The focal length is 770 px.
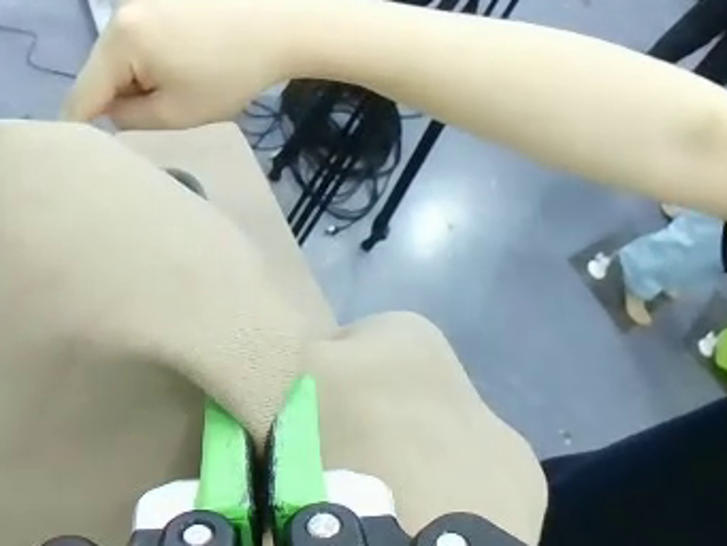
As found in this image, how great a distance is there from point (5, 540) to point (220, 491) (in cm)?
9.1

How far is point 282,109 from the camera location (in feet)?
6.596

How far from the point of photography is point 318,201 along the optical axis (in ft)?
5.070

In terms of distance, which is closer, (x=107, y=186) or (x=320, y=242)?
(x=107, y=186)

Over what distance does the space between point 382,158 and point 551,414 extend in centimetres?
80.4

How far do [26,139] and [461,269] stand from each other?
6.187 feet

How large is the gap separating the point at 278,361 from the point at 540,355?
6.240 ft

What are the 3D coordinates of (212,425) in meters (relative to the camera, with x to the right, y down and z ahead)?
(-0.025, 0.025, 0.125)

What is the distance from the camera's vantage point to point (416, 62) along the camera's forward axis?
384 millimetres

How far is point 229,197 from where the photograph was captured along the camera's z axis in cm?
71.7

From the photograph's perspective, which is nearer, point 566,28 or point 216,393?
point 216,393

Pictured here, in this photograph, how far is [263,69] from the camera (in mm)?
355

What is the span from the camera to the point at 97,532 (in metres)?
0.160

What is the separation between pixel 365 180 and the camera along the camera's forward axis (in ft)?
6.583

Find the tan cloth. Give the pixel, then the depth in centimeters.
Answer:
[62, 333], 13.4 centimeters

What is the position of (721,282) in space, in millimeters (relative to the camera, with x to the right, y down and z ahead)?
(1246, 41, 2504)

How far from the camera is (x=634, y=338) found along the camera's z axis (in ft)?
7.063

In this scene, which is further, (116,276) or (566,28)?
(566,28)
